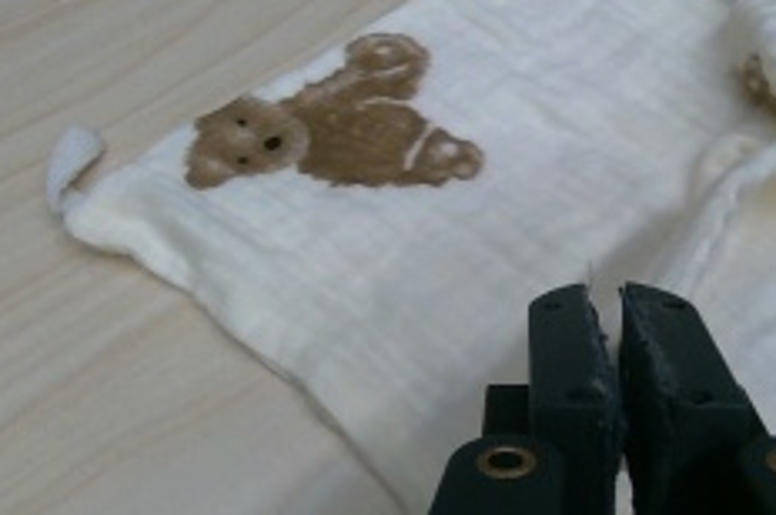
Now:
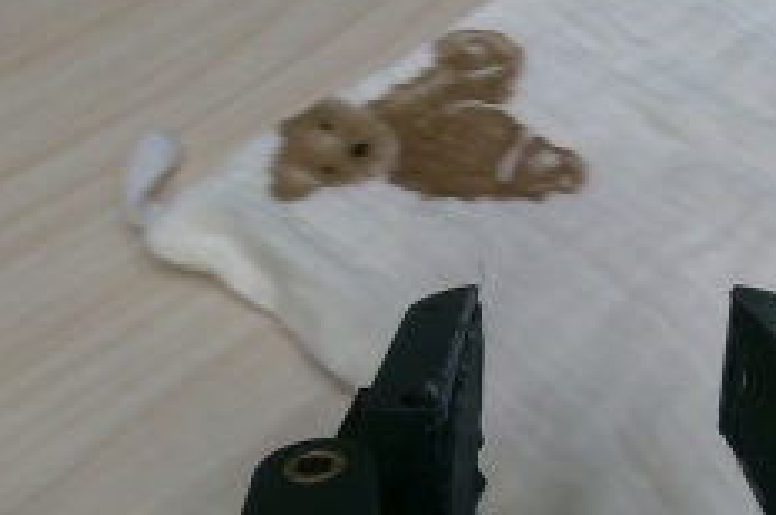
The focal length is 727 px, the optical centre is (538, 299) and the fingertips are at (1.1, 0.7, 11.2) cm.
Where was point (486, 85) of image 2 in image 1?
[393, 83]
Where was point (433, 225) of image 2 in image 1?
[339, 208]
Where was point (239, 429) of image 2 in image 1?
[152, 395]
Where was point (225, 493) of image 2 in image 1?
[136, 452]
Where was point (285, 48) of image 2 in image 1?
[206, 51]
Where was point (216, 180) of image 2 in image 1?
[134, 169]
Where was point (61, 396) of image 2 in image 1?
out of view
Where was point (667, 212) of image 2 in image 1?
[556, 195]
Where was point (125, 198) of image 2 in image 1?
[48, 189]
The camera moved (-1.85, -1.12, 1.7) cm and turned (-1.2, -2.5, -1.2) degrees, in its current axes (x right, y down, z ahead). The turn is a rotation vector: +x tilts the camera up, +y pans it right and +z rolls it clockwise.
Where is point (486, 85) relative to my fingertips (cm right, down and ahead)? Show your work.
Match in image 1: (393, 83)
Lens distortion: small
With the camera's turn undone = (393, 83) rotated by (1.2, 2.5, 1.2) degrees = (430, 65)
Shift in x = 430 − 486 = -56 px
Pixels from centre = 430 − 538 = -108 px
Depth = (focal length × move right − pixels from centre × move ahead) / shift = (727 × (-1.85) − (-108) × 1.7) / (-56) = (-1344.95 − (-183.6)) / (-56) = -1161.35 / (-56) = 20.7 cm
Right of the camera = (x − centre x) × depth / focal length = (486 − 538) × 20.7 / 727 = -1.5 cm
Down from the camera = (y − centre y) × depth / focal length = (85 − 299) × 20.7 / 727 = -6.1 cm
Offset = (right, down, depth) − fingertips = (-1.5, -6.1, 20.7) − (1.1, 0.7, 11.2) = (-2.6, -6.8, 9.5) cm
Would the fingertips close on that exact spot? no
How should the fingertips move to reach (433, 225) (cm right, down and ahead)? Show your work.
Match in image 1: (339, 208)
Lens distortion: small
With the camera's turn undone = (339, 208) rotated by (1.2, 2.5, 1.2) degrees = (374, 190)
Shift in x = 374 − 433 = -59 px
Pixels from centre = 374 − 538 = -164 px
Depth = (focal length × move right − pixels from centre × move ahead) / shift = (727 × (-1.85) − (-164) × 1.7) / (-59) = (-1344.95 − (-278.8)) / (-59) = -1066.15 / (-59) = 18.1 cm
Right of the camera = (x − centre x) × depth / focal length = (433 − 538) × 18.1 / 727 = -2.6 cm
Down from the camera = (y − centre y) × depth / focal length = (225 − 299) × 18.1 / 727 = -1.8 cm
Offset = (right, down, depth) − fingertips = (-2.6, -1.8, 18.1) − (1.1, 0.7, 11.2) = (-3.7, -2.5, 6.9) cm
Would the fingertips close on that exact spot? no
